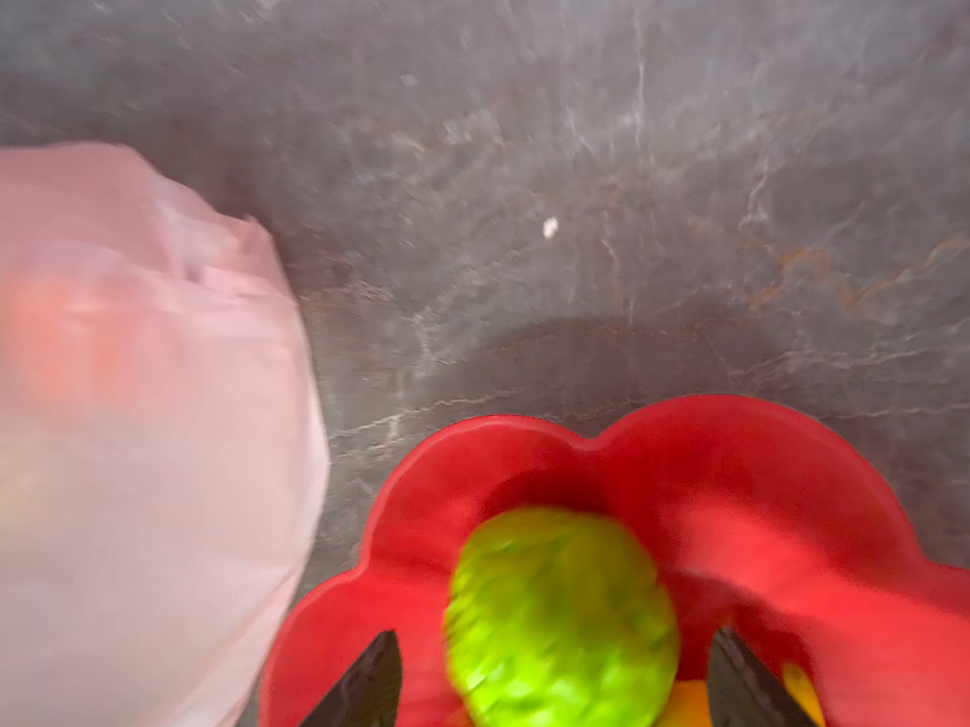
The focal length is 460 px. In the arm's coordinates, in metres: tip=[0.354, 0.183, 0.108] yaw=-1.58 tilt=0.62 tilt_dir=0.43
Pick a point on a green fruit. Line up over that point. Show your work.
Green fruit: pixel (559, 640)
Where the gripper would land: (572, 618)
Offset right in the image: about -0.004 m
Offset up in the image: about -0.005 m
Image right, in the arm's axes = (cos(yaw), sin(yaw)) = (cos(-1.58), sin(-1.58)) = (-0.009, -1.000)
Image up, in the arm's axes = (-sin(yaw), cos(yaw)) = (1.000, -0.009)
Move = offset right * image right + offset up * image up = -0.004 * (-0.009, -1.000) + (-0.005) * (1.000, -0.009) = (-0.005, 0.004) m
Goal = tip + move = (0.354, 0.183) + (-0.005, 0.004) = (0.349, 0.187) m
Distance to move = sqrt((-0.005)^2 + 0.004^2) = 0.006 m
Lined up to begin with (within 0.02 m)? 0.006 < 0.02, so yes
